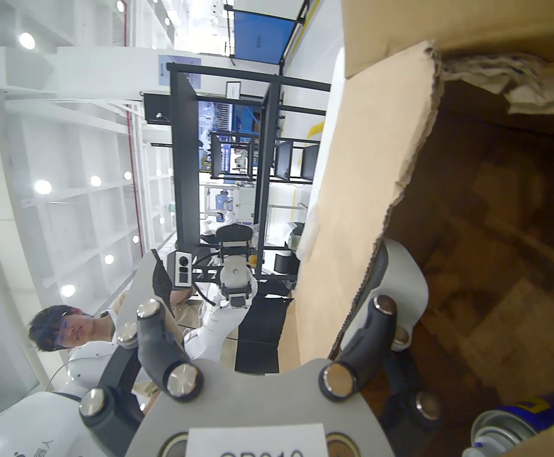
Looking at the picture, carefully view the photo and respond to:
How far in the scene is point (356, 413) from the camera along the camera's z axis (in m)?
0.06

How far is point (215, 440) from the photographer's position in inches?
2.23

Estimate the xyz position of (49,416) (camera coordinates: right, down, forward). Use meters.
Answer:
(-0.378, 0.317, 0.318)

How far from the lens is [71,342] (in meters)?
0.83

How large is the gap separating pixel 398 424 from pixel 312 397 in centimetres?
3.3

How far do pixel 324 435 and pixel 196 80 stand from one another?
4042 mm

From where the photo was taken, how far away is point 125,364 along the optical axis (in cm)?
7.3

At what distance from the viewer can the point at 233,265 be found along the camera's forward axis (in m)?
0.35

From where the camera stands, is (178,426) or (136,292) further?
(136,292)

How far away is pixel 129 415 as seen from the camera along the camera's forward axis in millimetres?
64

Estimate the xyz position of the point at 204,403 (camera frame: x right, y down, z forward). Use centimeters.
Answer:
(-1.9, 5.0, 6.1)

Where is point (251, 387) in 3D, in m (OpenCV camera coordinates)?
(-0.006, 0.048, 0.064)

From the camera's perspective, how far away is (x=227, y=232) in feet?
1.08

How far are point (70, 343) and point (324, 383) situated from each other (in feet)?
4.01

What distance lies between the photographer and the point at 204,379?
0.210 feet

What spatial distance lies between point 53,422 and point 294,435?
1.715 feet

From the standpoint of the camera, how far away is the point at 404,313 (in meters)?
0.08

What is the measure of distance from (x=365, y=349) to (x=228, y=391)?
4.4 cm

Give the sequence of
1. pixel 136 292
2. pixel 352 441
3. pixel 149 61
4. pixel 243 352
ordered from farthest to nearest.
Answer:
pixel 149 61, pixel 243 352, pixel 136 292, pixel 352 441

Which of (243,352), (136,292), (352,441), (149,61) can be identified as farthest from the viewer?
(149,61)

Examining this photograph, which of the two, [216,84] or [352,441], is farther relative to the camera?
[216,84]

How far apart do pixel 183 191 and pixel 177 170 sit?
0.08 metres

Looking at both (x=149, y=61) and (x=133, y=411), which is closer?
(x=133, y=411)
